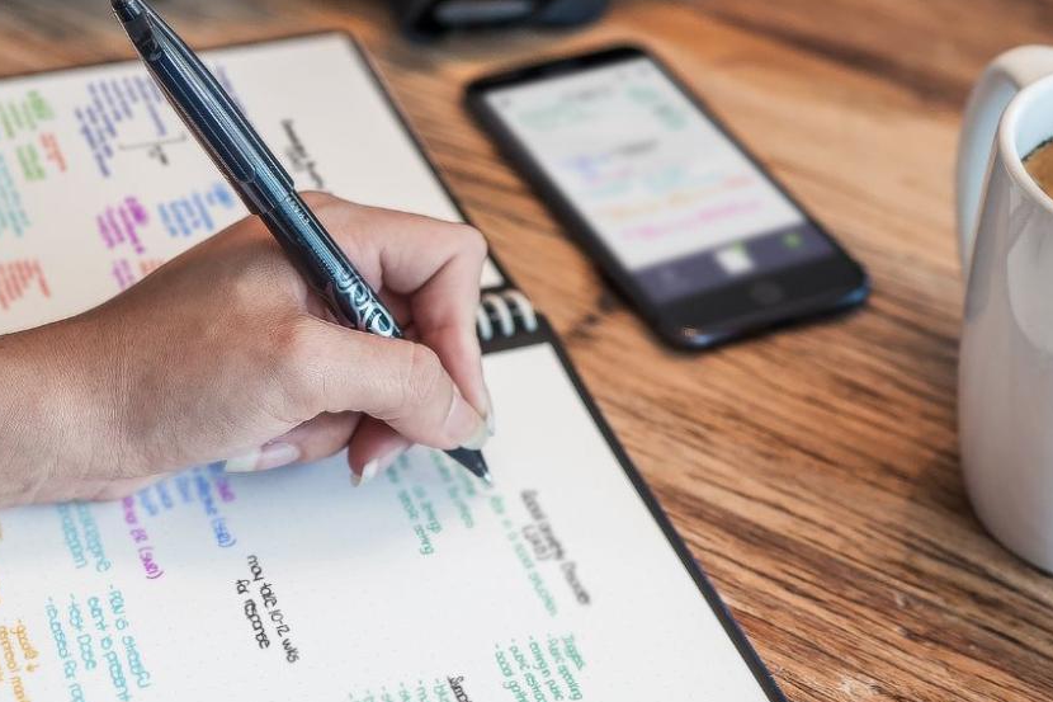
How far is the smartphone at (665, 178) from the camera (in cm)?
76.2
